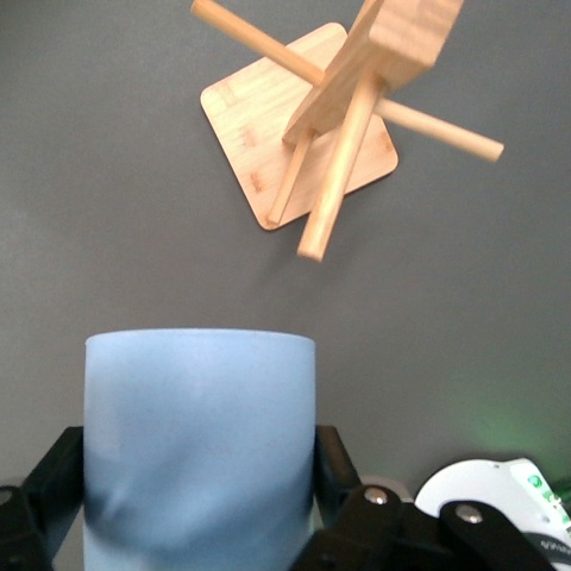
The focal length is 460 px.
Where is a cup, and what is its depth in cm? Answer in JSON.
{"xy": [199, 415], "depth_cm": 11.2}
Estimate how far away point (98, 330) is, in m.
0.536
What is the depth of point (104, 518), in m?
0.123
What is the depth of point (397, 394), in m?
0.541
